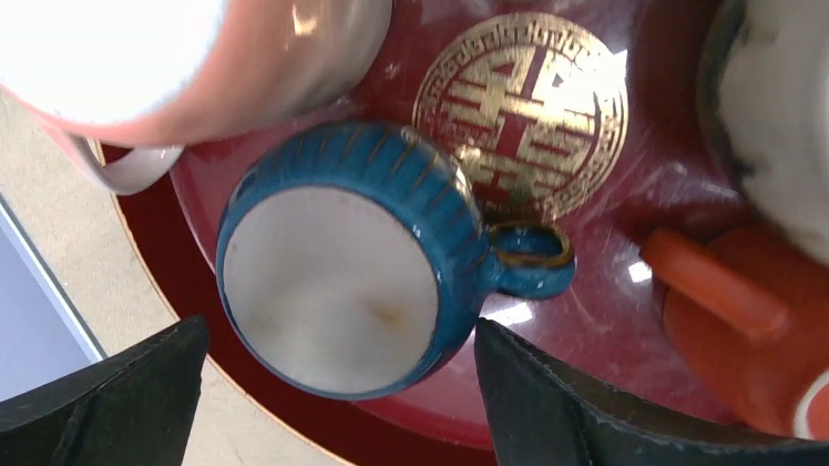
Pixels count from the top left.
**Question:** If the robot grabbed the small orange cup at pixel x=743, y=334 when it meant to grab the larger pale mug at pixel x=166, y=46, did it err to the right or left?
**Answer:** Right.

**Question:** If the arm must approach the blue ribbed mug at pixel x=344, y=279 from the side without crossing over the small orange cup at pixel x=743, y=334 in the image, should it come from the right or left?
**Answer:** Left.

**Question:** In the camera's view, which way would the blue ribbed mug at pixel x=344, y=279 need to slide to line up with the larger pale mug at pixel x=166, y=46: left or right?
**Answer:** Left.

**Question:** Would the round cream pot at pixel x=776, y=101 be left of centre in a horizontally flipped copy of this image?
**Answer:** Yes.

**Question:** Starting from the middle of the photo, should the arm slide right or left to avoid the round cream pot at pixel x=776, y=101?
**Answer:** Left.

